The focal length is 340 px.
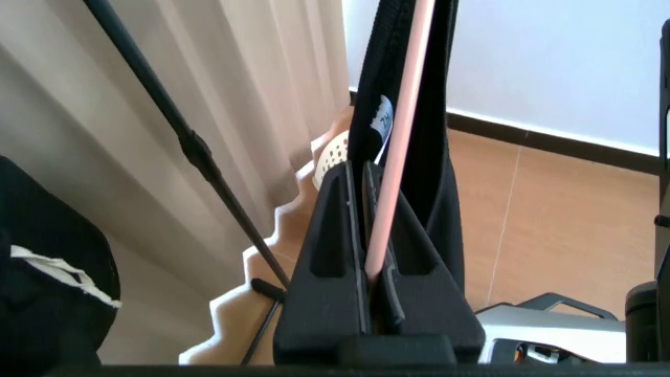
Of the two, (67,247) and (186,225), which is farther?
(186,225)

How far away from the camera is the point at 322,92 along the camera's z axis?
4.403 feet

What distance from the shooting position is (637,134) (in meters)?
1.190

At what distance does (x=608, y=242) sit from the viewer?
44.09 inches

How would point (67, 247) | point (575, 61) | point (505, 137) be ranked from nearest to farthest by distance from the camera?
point (67, 247) < point (575, 61) < point (505, 137)

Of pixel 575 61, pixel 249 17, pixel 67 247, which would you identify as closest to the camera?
pixel 67 247

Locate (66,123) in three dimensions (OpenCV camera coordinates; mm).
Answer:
(-413, -97, 528)

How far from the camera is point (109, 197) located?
64.0cm

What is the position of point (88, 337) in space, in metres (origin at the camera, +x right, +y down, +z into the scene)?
(-0.292, 0.184, 0.406)

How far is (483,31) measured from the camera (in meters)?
1.122

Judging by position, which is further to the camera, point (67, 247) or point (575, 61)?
point (575, 61)

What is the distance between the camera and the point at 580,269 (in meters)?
1.084

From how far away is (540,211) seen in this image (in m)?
1.226

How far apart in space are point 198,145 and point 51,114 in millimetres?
232

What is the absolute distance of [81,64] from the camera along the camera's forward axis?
523 millimetres

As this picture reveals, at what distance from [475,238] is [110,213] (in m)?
1.099

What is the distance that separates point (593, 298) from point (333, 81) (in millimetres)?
1164

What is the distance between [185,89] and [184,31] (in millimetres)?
113

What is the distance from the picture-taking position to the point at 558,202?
1.233 meters

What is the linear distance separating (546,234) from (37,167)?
1.381 meters

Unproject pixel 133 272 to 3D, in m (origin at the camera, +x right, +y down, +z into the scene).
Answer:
(-0.443, 0.196, 0.759)

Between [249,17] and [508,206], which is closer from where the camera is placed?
[249,17]

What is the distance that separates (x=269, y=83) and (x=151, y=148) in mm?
416
